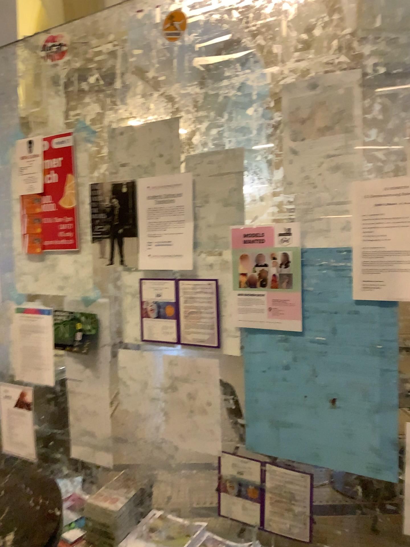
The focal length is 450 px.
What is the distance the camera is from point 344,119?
1.18m

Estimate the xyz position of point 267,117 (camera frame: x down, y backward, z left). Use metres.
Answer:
(-0.42, -1.28, -0.18)

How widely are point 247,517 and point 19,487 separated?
2.48 feet

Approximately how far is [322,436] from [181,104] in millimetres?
1061

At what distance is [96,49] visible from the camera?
1.56 m

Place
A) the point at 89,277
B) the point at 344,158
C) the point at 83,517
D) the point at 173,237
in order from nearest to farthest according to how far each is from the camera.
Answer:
the point at 344,158, the point at 173,237, the point at 89,277, the point at 83,517

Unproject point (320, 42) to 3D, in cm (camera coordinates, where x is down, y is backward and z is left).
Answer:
(-59, -119, -30)

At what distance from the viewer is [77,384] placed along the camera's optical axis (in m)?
1.71

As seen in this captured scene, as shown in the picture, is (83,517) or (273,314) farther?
(83,517)

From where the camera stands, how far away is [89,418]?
1692 millimetres

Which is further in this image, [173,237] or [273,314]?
[173,237]

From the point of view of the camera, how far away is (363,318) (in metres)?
1.18

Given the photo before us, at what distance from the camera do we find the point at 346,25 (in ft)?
3.83

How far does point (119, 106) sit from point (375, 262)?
97cm

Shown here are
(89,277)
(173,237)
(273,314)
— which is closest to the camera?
(273,314)

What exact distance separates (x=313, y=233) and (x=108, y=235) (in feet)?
2.31

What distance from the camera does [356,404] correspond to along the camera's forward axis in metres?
1.20

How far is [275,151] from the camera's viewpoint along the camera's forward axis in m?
1.27

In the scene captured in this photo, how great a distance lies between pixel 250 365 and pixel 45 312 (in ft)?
2.86

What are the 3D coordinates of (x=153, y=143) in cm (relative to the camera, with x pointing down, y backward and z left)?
(-40, -148, 16)

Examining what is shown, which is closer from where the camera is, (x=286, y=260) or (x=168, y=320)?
(x=286, y=260)

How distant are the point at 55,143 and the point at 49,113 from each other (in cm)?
12

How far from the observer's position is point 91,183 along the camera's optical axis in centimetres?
161
